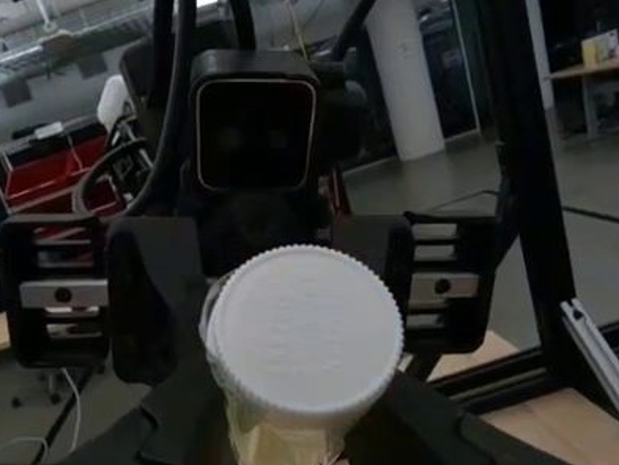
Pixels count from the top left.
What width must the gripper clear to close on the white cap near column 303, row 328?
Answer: 2.6 cm
